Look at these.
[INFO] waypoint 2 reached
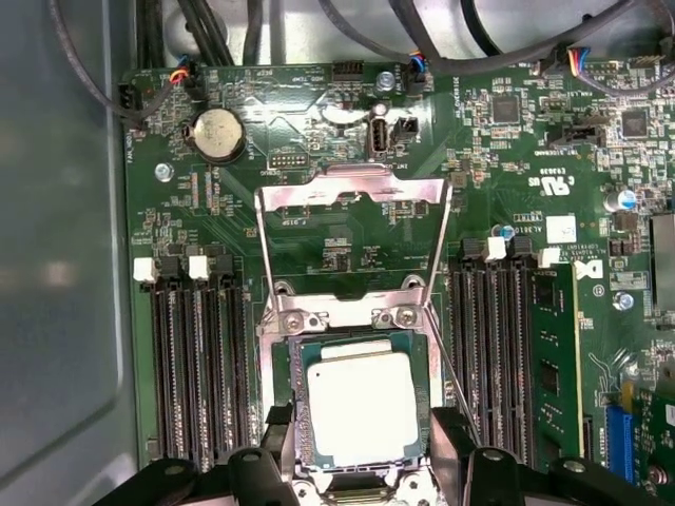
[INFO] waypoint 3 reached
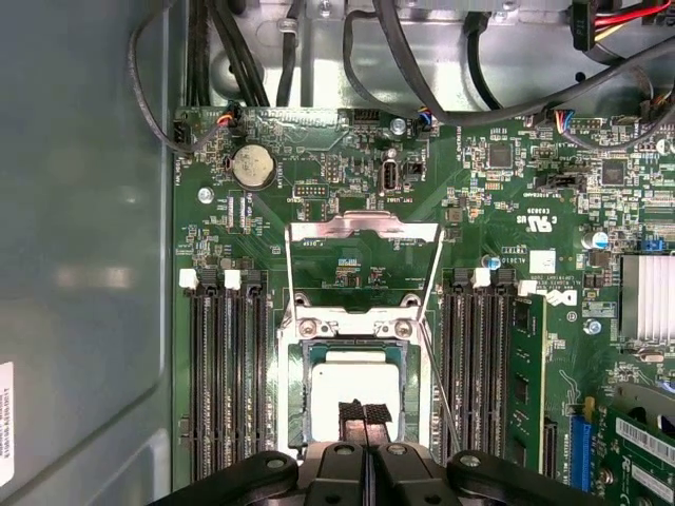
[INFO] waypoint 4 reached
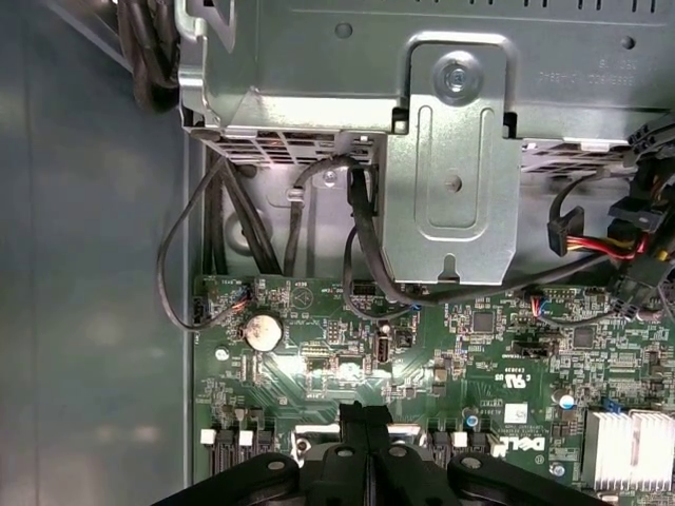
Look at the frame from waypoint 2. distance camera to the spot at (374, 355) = 0.17 meters
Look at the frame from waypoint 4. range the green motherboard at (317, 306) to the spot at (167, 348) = 0.08 meters
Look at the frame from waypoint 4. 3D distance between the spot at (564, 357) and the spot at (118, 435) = 0.23 meters
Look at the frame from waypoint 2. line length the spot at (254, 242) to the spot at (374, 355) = 0.07 meters
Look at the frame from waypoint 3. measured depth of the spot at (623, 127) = 0.21 meters
